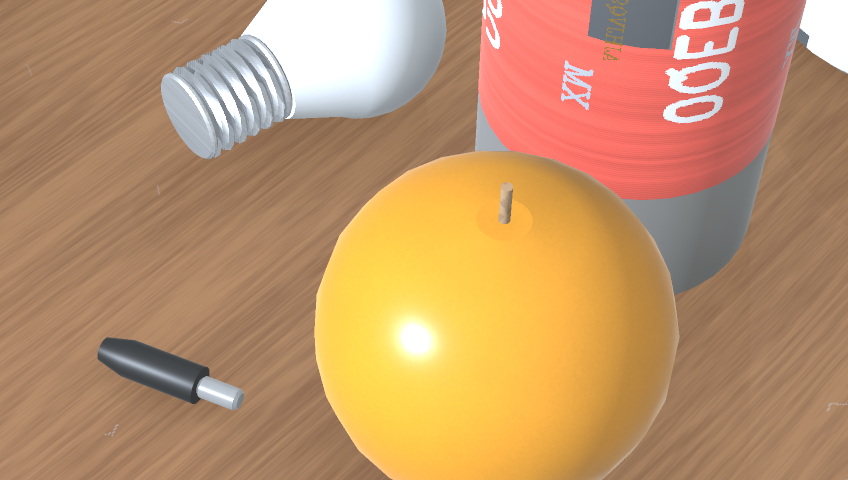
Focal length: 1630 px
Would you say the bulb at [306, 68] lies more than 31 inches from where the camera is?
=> No.
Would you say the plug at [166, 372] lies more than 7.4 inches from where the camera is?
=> Yes.
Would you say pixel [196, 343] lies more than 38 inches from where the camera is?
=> No.
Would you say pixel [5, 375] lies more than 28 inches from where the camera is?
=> No.
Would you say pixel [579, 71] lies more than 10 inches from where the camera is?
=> Yes.
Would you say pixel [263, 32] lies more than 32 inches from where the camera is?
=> No.
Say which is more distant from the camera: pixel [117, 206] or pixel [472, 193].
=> In terms of distance to the camera, between pixel [117, 206] and pixel [472, 193] the larger belongs to pixel [117, 206].
